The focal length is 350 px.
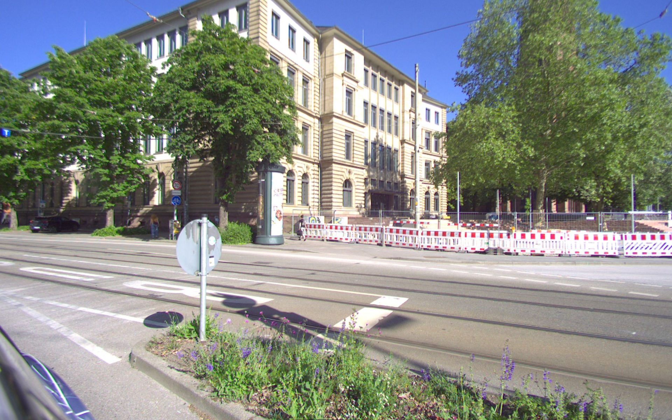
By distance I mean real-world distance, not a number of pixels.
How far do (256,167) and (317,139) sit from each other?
1401 centimetres

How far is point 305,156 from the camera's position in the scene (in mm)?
33289

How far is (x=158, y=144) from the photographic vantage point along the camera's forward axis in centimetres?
3353

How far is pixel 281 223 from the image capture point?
65.1ft

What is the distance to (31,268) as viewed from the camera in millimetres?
10232

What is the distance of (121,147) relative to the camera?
3184cm

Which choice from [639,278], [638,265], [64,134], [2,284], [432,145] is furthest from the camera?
[432,145]

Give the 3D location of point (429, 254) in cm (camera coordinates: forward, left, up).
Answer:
(1535, -432, -195)

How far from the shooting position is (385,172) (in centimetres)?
4259

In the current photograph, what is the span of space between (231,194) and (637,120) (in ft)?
87.7

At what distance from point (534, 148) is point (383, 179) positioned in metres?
19.0

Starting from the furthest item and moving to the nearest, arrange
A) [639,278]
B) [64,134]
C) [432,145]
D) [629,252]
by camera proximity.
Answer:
[432,145], [64,134], [629,252], [639,278]

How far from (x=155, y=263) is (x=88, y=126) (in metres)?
18.4

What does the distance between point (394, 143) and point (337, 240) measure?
26.4 meters

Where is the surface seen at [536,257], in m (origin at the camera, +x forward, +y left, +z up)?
(15.37, -9.03, -2.06)

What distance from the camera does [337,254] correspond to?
1587 centimetres

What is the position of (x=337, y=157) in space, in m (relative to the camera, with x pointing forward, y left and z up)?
(34.48, -0.62, 4.91)

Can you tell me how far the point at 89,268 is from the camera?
1022 centimetres

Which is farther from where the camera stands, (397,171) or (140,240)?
(397,171)

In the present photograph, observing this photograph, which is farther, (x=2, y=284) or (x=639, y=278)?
(x=639, y=278)

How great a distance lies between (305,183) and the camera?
33.5 meters

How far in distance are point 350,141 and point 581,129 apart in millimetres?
19879
